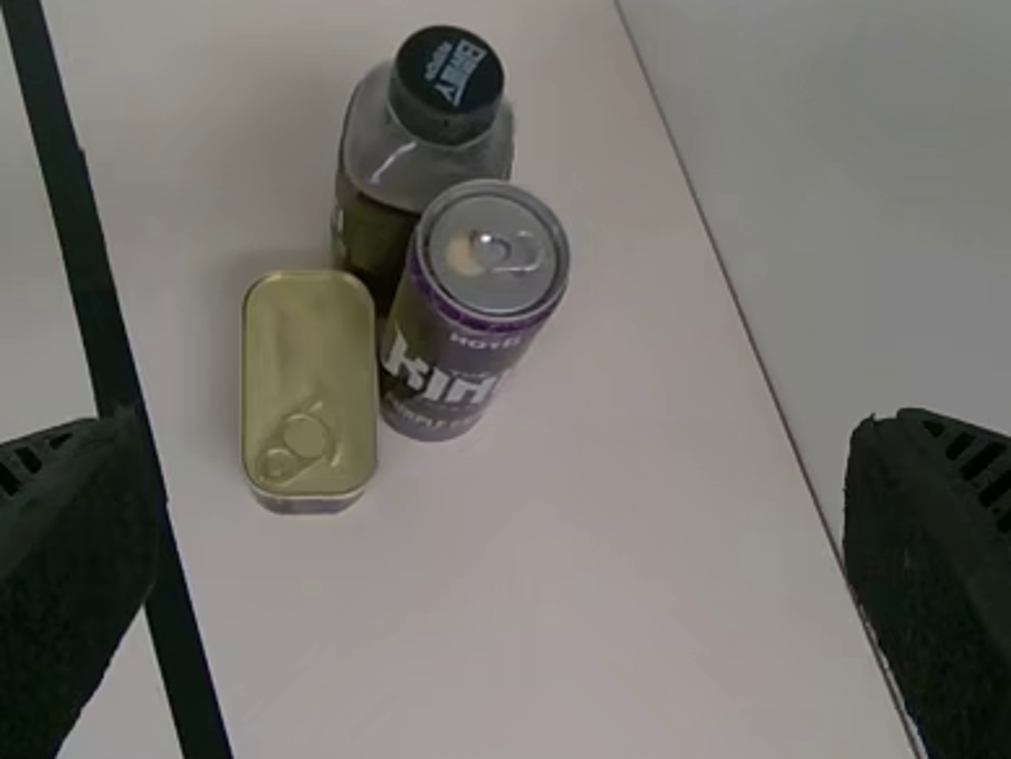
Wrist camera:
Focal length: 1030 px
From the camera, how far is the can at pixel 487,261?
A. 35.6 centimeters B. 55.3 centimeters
A
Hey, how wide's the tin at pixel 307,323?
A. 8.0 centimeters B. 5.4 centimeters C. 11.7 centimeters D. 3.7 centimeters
B
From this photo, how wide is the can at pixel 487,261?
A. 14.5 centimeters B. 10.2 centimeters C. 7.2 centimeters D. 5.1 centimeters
D
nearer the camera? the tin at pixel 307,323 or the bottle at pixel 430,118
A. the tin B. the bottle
B
